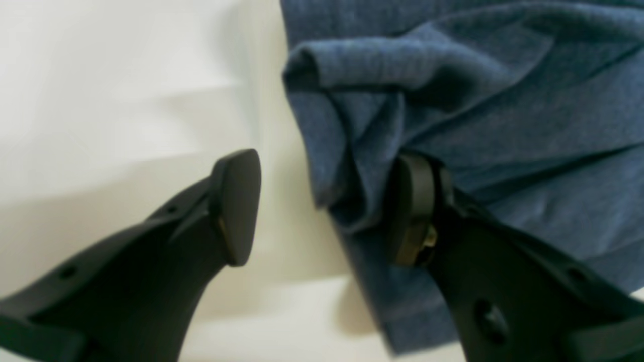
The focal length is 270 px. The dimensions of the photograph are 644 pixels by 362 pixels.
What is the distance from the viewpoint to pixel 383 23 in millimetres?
108

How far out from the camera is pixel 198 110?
0.472ft

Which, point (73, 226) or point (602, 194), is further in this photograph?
point (73, 226)

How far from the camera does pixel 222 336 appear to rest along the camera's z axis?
0.181 meters

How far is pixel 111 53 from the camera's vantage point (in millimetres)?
136

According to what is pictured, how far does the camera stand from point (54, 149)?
0.152 metres

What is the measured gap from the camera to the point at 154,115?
0.145 meters

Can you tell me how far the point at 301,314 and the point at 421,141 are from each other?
12.5 centimetres

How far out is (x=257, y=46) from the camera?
0.131 meters

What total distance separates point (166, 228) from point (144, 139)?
0.107 m

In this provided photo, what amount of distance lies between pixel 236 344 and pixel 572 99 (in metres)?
0.227

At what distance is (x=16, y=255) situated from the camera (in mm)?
174

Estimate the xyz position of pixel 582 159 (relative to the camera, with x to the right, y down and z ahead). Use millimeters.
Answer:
(110, -11, 117)

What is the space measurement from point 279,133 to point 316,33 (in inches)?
1.98

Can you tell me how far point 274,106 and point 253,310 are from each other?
0.126 metres

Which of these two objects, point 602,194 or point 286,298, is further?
point 286,298

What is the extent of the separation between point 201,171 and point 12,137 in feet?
0.362

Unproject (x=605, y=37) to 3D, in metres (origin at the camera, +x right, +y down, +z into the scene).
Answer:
(0.108, -0.057, 0.103)

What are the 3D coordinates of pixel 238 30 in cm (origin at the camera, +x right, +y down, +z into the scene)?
(-4.3, -7.3, 13.0)

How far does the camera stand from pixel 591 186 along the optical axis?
4.58 inches
